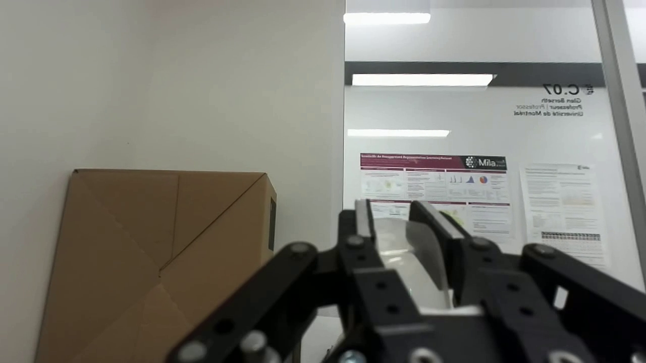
Comparing how far the point at (366, 86) and the point at (484, 314) are from the camera, the nearer is the point at (484, 314).
Along the camera's viewing axis, the point at (572, 50) is 2.01 m out.
The point at (549, 131) is at a depth of 1.95 m.
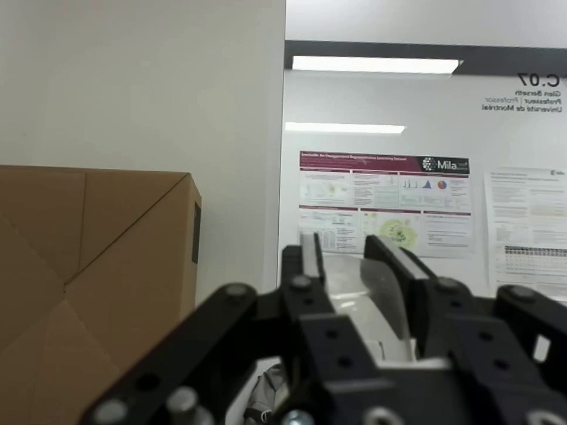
Comparing how far the point at (256, 96) and the point at (528, 185) are from the camera, the nearer is the point at (256, 96).
Along the camera's viewing axis, the point at (218, 167) is 1.43 m out.
The point at (239, 87) is at a depth of 1.47 m.
